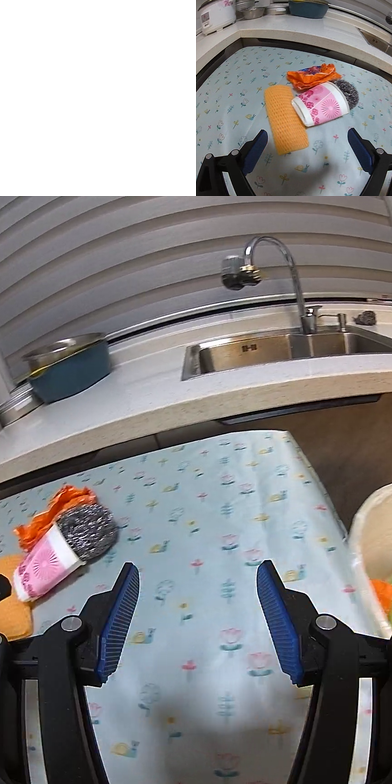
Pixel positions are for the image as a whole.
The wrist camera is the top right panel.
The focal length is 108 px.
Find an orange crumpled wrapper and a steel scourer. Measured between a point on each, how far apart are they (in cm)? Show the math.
Orange crumpled wrapper: at (312, 76), depth: about 21.3 cm
Steel scourer: at (350, 90), depth: about 20.9 cm
Difference across the image: about 8.4 cm
Depth difference = 21.3 - 20.9 = 0.4 cm
Distance = sqrt(difference across the image^2 + depth difference^2) = sqrt(8.4^2 + 0.4^2) = 8.4 cm
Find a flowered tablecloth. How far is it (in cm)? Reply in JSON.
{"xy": [219, 97], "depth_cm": 20.5}
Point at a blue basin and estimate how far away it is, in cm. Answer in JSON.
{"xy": [308, 7], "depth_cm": 44.4}
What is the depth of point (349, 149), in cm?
17.2
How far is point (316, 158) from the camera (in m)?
0.159
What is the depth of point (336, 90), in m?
0.199
